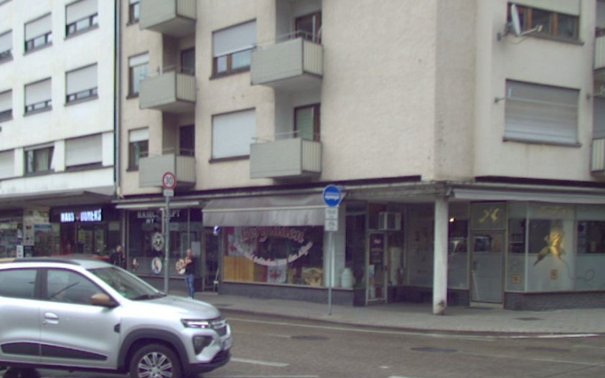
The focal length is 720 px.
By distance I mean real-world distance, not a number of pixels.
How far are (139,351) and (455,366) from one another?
5.09 m

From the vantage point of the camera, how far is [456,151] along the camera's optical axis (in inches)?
795

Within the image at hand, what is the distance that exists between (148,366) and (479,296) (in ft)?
53.1

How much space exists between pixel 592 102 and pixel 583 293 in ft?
17.9

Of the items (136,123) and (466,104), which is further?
(136,123)

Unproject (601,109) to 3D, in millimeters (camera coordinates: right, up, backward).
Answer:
(8931, 2267, -23675)

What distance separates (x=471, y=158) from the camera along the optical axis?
67.4 ft

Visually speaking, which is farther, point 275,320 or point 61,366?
point 275,320

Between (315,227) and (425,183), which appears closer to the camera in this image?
(425,183)

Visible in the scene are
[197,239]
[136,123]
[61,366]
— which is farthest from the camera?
[197,239]

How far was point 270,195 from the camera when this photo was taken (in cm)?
2299

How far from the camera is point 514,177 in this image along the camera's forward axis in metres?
20.6

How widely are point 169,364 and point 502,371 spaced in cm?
485

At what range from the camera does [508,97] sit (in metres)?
20.7

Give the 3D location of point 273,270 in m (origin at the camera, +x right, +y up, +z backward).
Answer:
(-1.02, -2.67, -24.26)

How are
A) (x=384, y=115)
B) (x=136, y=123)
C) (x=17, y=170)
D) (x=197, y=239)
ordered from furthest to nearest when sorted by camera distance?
(x=17, y=170) → (x=197, y=239) → (x=136, y=123) → (x=384, y=115)

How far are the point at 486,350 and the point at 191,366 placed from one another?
22.5 feet

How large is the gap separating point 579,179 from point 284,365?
1454cm

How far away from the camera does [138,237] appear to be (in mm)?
28877

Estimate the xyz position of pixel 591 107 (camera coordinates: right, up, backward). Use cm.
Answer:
(819, 220, -2242)

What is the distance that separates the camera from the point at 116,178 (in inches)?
1132

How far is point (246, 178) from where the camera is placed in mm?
24162

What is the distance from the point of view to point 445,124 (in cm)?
2007
